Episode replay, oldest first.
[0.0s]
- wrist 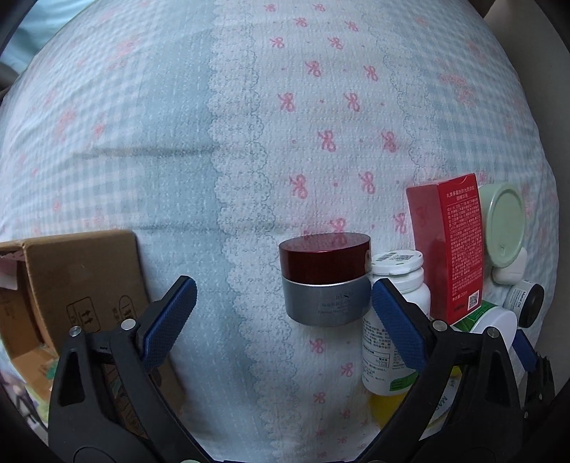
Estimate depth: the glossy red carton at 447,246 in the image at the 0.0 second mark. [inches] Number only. 4.2
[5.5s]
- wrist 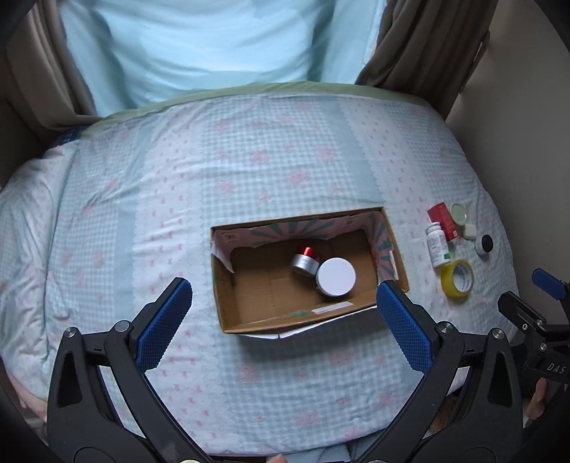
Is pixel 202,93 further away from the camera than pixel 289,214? yes
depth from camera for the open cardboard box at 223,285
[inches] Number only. 13.5
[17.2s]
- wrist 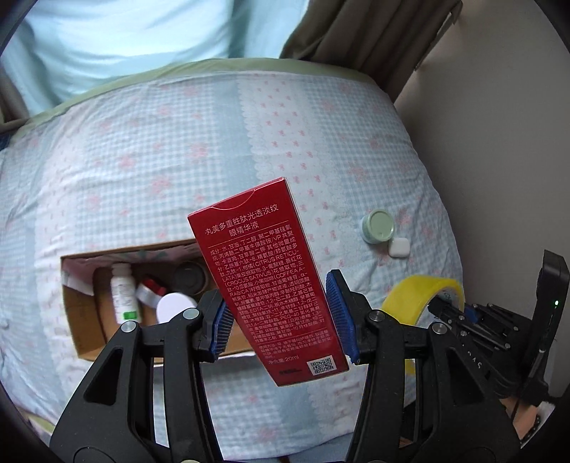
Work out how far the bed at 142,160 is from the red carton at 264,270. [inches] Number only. 17.5
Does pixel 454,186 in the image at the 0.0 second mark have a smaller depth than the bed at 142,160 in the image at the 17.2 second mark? yes
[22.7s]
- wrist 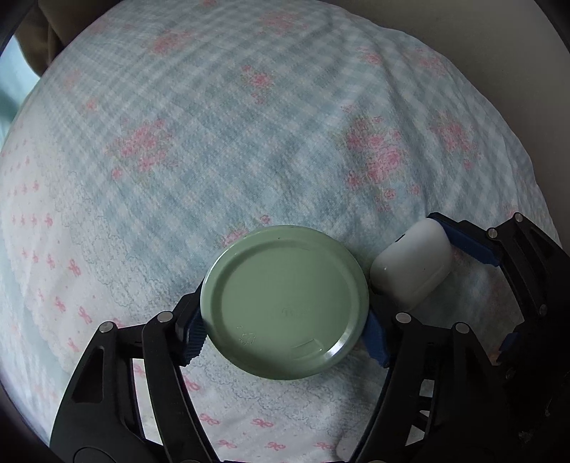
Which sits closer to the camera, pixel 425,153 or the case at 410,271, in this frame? case at 410,271
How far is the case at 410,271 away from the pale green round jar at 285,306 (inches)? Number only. 2.4
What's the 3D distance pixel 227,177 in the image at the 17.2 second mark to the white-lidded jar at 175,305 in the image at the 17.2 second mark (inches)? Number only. 10.1
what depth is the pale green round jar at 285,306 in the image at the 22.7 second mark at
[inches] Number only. 3.2
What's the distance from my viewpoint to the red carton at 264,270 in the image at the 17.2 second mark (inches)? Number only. 3.4
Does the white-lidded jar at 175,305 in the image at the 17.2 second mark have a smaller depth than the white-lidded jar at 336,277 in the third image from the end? yes
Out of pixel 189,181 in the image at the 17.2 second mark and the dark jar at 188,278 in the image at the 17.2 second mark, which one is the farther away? pixel 189,181 in the image at the 17.2 second mark
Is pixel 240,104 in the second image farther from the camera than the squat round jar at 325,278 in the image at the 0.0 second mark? yes
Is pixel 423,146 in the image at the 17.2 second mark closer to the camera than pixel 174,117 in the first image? no
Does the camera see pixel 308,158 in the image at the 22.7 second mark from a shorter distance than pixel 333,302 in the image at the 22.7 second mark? no
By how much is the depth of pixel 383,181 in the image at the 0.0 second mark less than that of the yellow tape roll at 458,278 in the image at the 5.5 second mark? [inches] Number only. 11.2
